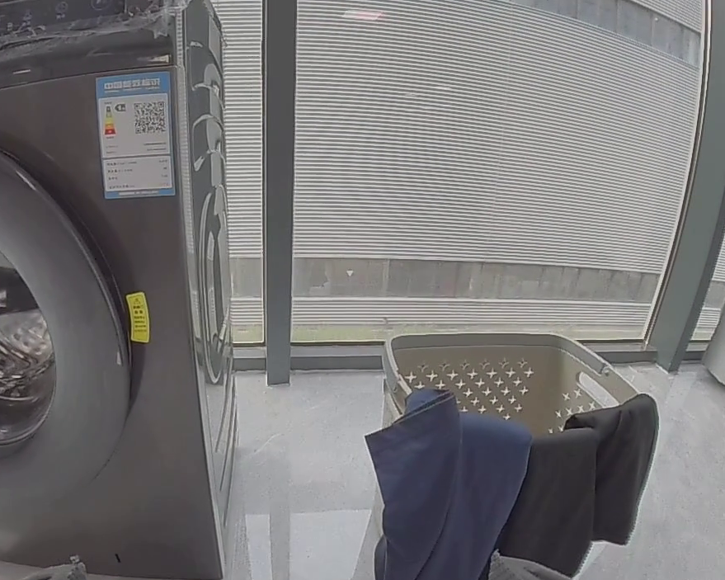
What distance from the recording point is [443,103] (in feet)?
3.860

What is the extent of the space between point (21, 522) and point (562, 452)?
30.94 inches

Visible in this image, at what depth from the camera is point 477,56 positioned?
1.151m

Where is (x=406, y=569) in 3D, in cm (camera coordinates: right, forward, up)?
(6.7, 47.6, -34.7)

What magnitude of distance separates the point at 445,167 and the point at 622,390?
0.798 meters

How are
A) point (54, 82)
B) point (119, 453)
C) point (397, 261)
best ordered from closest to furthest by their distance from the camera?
point (54, 82), point (119, 453), point (397, 261)

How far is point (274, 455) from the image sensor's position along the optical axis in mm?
887

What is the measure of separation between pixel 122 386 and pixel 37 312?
13.4 cm

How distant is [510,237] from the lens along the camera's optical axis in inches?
53.39

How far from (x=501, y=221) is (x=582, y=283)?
0.420 m

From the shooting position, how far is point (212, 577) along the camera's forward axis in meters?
0.553

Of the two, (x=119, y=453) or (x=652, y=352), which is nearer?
(x=119, y=453)

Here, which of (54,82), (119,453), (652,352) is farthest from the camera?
(652,352)

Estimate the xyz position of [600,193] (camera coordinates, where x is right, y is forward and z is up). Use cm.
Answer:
(79.5, 137.6, 33.1)

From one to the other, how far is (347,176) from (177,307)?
0.868 meters

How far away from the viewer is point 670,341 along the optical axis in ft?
4.921

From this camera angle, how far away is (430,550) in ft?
1.552

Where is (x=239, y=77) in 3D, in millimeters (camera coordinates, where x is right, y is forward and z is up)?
(-281, 982, 530)

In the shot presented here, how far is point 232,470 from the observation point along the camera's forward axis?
2.563 ft

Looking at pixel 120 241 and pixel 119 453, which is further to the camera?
pixel 119 453

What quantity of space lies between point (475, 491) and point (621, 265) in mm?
1337

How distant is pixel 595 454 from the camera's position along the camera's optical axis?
21.29 inches

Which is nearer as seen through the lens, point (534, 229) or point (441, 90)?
point (441, 90)
